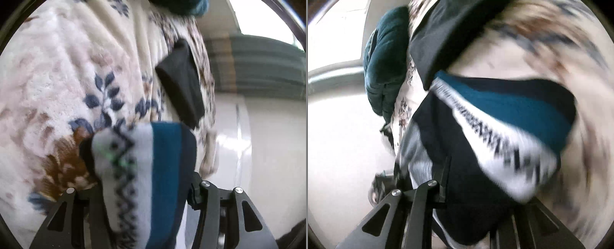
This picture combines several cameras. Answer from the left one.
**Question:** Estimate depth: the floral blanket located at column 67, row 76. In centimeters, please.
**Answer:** about 10.0 centimeters

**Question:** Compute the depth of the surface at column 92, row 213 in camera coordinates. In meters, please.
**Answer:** about 0.048 meters

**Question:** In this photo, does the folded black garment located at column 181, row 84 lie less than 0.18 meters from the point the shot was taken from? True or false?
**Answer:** false

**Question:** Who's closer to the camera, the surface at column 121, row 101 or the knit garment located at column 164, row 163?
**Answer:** the knit garment located at column 164, row 163

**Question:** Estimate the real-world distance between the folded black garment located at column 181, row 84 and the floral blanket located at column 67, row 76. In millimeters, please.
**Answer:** about 250 millimeters

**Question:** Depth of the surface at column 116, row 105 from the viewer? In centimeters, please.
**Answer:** about 16.8 centimeters

